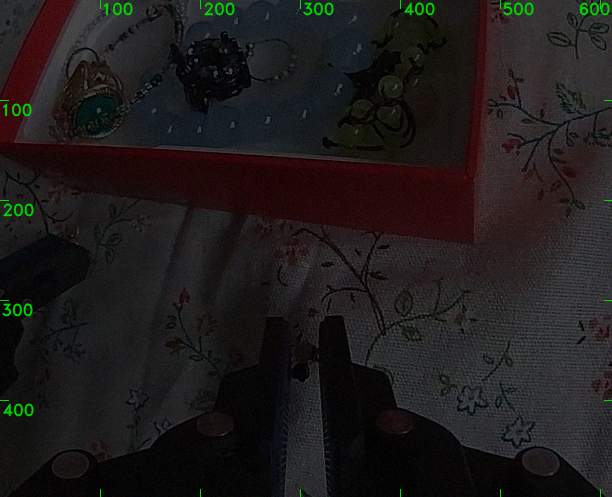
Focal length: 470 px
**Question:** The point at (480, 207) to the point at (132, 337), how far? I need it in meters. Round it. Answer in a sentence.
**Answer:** The estimated distance from the point at (132, 337) to the point at (480, 207) is 0.13 metres.

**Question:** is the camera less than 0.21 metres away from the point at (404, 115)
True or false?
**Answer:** True

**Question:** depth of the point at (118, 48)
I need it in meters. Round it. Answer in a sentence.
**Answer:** From the viewpoint of this photo, the point at (118, 48) is 0.17 metres away.

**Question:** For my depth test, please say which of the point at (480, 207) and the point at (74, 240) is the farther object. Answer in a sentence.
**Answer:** Between the point at (480, 207) and the point at (74, 240), the one lying at greater depth is the point at (74, 240).

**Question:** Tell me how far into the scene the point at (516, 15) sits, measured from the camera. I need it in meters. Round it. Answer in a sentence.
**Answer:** The distance from the camera to the point at (516, 15) is 0.15 metres.

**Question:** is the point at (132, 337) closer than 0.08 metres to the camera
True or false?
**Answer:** False

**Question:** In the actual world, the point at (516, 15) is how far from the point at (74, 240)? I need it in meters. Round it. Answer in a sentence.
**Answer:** Measured in 3D, the distance from the point at (516, 15) to the point at (74, 240) is 0.21 metres.

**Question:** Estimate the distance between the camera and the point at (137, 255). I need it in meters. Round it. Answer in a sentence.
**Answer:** Along the camera's viewing axis, the point at (137, 255) is 0.18 metres out.

